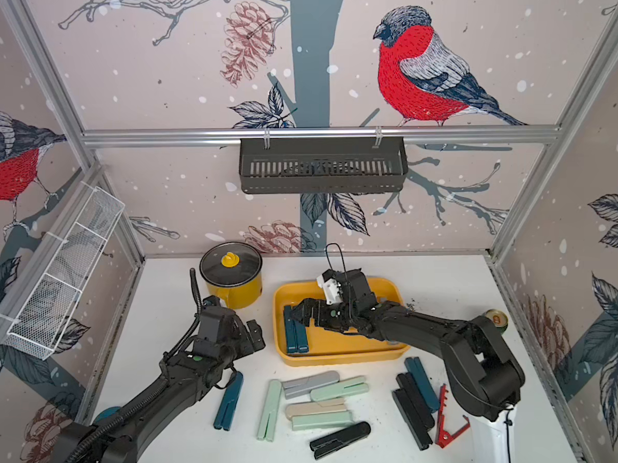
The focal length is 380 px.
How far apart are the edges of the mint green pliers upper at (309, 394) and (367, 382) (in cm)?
14.8
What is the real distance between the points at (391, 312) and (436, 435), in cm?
33.8
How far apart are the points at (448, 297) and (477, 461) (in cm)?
57.2
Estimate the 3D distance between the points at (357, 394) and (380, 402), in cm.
5.9
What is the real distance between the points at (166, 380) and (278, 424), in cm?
38.1
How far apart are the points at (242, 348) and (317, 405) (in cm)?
23.7
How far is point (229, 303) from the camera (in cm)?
98.7
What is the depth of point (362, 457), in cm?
83.4
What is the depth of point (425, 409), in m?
0.870
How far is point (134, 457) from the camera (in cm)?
43.7
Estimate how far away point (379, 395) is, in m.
0.925
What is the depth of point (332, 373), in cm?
95.7
